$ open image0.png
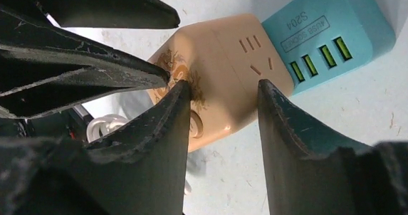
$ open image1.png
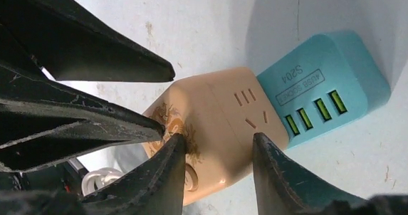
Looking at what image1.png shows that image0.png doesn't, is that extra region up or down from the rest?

up

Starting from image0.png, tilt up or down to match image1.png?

up

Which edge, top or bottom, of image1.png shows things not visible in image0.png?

top

